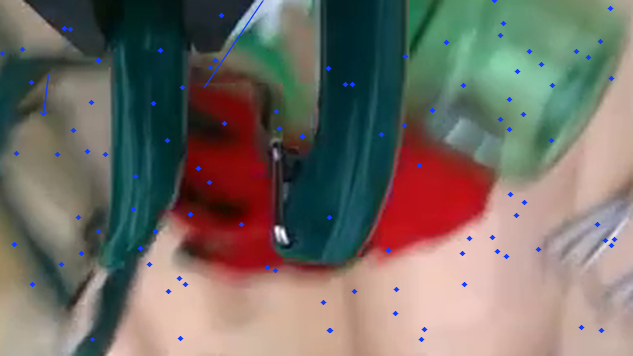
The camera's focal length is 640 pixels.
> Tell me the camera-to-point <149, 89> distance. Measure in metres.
0.100
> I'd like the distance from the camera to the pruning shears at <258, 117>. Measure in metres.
0.321
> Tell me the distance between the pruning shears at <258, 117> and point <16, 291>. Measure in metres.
0.142
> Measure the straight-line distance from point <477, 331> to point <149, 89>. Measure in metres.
0.396
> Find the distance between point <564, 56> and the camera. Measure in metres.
0.249
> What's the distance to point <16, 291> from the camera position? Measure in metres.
0.286
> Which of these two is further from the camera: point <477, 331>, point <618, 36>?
point <477, 331>
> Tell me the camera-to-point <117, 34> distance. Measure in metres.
0.095
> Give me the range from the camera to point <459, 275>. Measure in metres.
0.421
